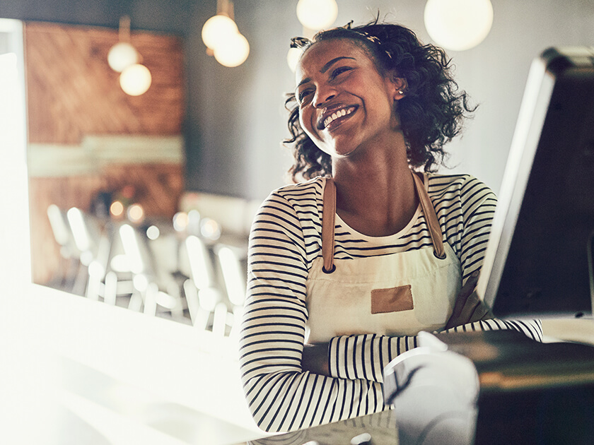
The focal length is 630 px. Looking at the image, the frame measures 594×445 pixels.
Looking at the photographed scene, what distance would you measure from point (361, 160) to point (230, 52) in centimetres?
352

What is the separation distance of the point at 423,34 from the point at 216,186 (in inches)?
141

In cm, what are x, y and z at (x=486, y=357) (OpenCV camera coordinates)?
(19, 14, 63)

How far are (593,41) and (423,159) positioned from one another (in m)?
2.82

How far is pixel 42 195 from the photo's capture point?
729cm

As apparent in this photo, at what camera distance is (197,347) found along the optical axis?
15.8ft

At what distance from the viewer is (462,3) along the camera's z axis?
9.53ft

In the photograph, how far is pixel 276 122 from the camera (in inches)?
256

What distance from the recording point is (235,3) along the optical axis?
698cm

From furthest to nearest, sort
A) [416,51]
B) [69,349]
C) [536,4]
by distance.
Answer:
1. [69,349]
2. [536,4]
3. [416,51]

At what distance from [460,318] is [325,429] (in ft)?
1.27

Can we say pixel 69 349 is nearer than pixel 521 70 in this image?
No

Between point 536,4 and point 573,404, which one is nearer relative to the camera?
point 573,404

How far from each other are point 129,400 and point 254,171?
3531 mm

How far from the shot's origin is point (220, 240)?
5.07 metres

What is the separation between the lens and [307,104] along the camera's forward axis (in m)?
1.26

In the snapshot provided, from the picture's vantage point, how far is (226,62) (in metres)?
4.66

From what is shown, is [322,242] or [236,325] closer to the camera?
[322,242]

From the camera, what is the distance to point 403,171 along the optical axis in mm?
1305

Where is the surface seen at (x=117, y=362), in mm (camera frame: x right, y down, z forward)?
(-1288, 1010, 4554)

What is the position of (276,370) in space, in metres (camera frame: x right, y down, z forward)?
(-0.03, 0.26, 1.09)

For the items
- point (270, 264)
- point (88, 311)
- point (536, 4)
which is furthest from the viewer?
point (88, 311)

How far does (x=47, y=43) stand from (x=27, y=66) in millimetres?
343
